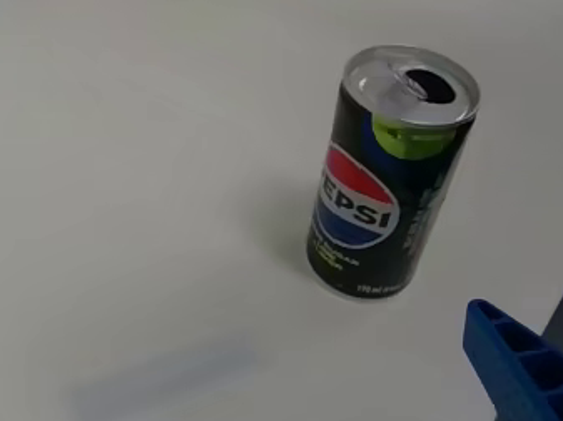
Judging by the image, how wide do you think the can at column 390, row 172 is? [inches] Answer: roughly 1.9 in
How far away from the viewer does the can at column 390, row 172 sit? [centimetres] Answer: roughly 24.6 cm
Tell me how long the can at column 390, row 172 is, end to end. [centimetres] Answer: roughly 11.1 cm
